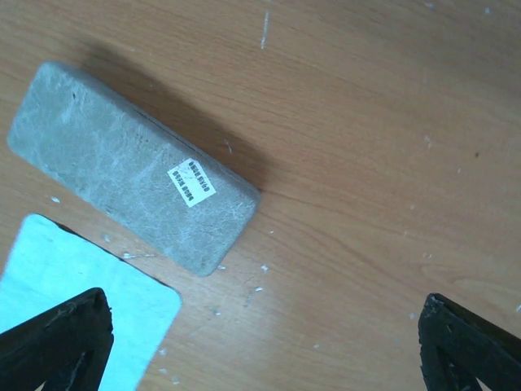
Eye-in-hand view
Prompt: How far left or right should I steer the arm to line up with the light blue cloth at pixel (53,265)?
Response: Left: 17.0 centimeters

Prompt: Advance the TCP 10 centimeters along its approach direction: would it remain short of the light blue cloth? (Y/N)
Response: Y

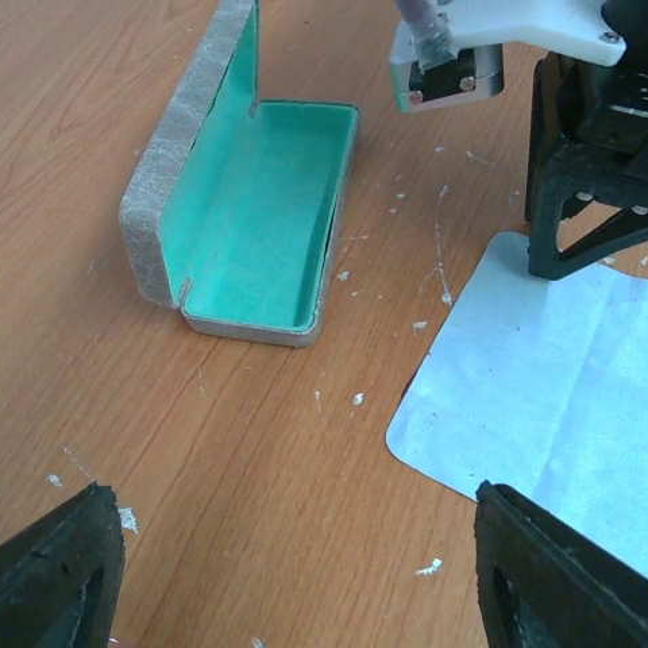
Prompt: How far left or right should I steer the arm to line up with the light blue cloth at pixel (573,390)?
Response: Right: 12.2 centimeters

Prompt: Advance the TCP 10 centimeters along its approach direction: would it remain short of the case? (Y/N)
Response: Y

